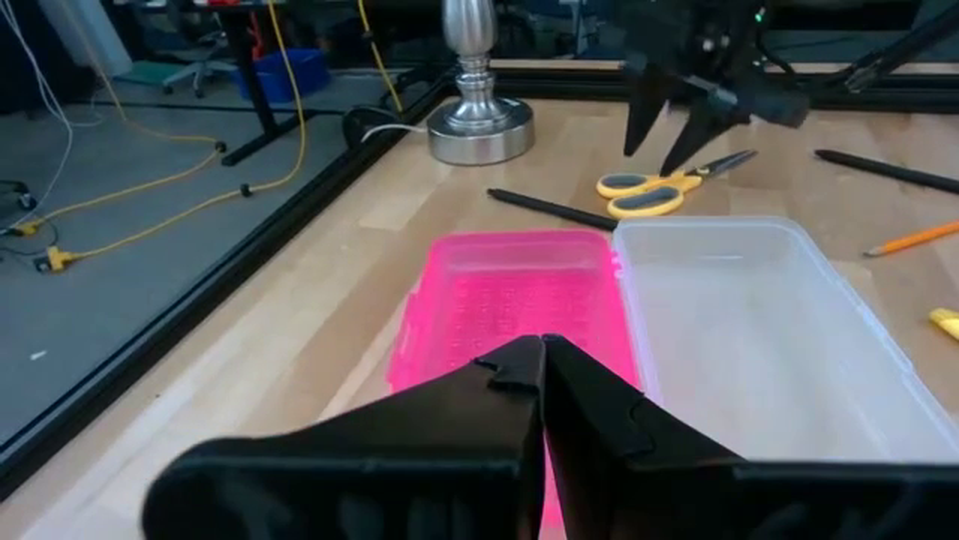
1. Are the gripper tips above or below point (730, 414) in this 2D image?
Above.
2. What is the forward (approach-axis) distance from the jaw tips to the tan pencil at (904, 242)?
Roughly 0.265 meters.
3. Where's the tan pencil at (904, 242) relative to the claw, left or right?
Right.
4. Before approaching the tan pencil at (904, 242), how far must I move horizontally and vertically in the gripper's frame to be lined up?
Right by 0.316 meters / down by 0.048 meters.
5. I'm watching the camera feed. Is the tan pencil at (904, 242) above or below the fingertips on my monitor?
Above.
